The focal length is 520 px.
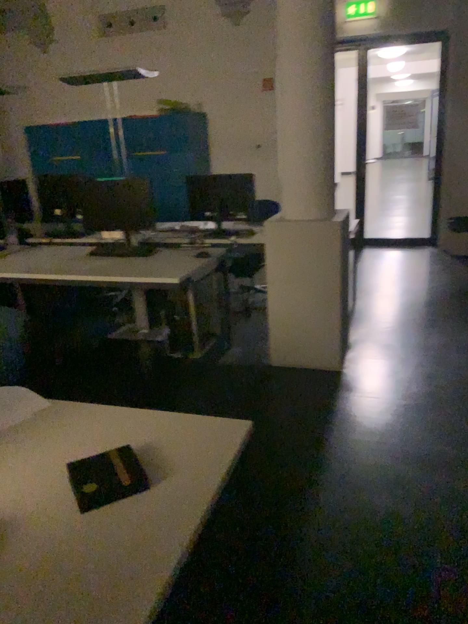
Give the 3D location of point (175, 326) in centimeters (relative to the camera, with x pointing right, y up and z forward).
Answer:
(-37, -14, 335)

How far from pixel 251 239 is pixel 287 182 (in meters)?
0.83

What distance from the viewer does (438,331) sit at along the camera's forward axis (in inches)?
150

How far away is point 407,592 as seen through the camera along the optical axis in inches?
67.0

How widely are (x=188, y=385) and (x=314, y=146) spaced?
5.39 ft

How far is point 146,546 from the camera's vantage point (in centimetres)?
99

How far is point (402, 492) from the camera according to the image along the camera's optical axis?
217cm

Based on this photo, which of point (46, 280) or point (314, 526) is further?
point (46, 280)

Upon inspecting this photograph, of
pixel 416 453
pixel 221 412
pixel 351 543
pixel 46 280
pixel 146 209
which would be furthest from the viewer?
pixel 146 209

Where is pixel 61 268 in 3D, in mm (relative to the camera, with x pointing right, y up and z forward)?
(-1099, 237, 3330)

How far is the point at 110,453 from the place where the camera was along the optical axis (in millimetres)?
1246

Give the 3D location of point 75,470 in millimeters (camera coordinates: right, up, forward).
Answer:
(-356, -374, 1178)

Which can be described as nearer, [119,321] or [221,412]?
[221,412]

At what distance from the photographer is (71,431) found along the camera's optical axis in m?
1.40

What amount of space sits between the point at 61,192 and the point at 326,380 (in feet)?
9.44

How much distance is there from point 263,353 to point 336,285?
0.79 meters

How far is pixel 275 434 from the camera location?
8.67 ft

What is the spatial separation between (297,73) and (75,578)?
8.96 ft

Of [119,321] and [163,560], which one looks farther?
[119,321]

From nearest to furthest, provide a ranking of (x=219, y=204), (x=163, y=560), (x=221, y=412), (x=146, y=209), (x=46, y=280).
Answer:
(x=163, y=560) → (x=221, y=412) → (x=46, y=280) → (x=146, y=209) → (x=219, y=204)

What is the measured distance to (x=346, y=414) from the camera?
280cm

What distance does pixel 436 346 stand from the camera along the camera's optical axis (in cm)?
357

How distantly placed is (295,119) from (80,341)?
231 cm
